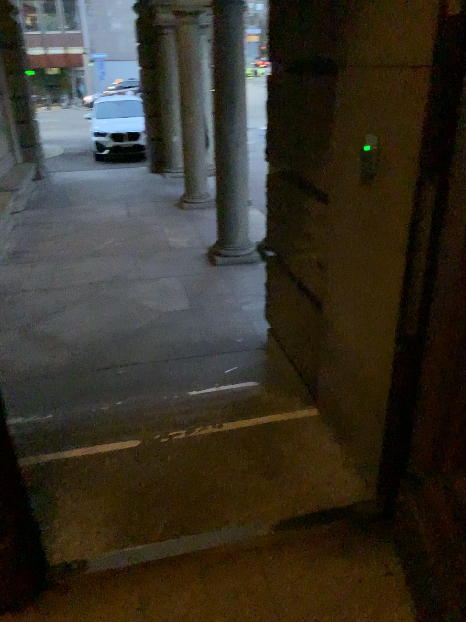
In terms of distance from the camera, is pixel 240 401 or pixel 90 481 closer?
pixel 90 481

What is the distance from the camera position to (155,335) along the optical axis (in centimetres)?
489

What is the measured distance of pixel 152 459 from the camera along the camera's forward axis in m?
2.15

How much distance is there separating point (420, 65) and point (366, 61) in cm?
32

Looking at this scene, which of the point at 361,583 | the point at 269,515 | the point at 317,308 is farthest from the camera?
the point at 317,308

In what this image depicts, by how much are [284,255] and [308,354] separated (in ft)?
1.83

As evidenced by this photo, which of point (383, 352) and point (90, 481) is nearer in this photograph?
point (383, 352)

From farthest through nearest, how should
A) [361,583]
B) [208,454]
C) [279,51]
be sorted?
1. [279,51]
2. [208,454]
3. [361,583]

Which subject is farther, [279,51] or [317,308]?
[279,51]

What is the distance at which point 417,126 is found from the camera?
1.38 m

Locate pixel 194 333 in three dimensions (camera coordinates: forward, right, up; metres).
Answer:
(4.93, -0.36, -0.27)

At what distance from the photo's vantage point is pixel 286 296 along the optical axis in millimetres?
2793

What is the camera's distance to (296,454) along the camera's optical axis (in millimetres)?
2145

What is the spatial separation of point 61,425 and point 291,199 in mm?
1965

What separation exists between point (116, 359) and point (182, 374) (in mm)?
653

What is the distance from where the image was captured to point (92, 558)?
1.69 metres

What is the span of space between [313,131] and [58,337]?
351cm

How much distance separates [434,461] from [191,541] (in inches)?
34.1

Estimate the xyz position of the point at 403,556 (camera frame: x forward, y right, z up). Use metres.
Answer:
(1.61, 0.54, -0.79)

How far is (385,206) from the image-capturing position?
5.25ft

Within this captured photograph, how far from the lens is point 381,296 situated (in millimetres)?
1706

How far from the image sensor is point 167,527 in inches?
71.7

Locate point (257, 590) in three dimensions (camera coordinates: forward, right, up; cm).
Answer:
(164, 8, -91)
